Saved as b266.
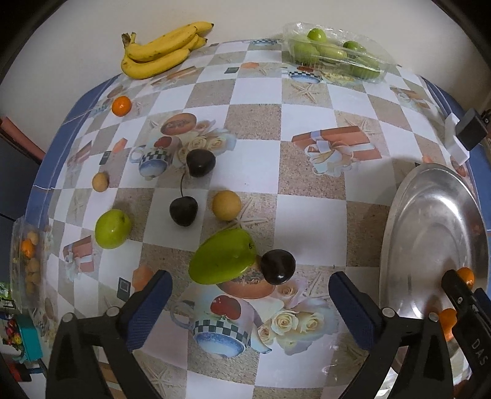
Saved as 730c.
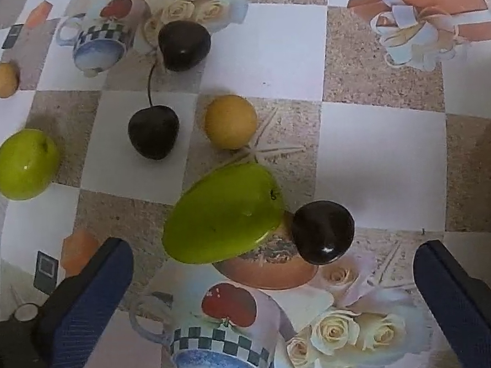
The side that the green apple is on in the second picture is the left.
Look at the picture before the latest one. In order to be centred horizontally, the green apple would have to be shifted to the right.
